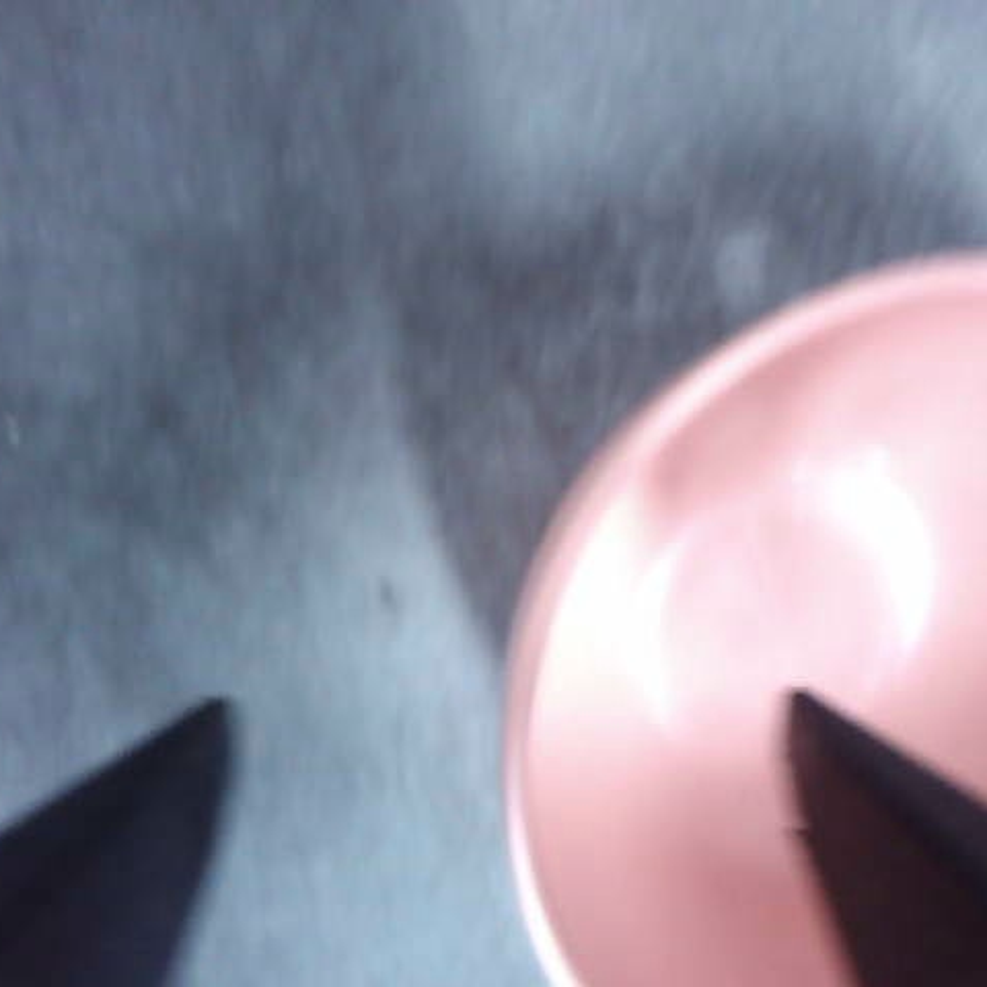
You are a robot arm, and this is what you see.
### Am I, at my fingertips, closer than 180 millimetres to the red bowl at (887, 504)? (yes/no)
Yes

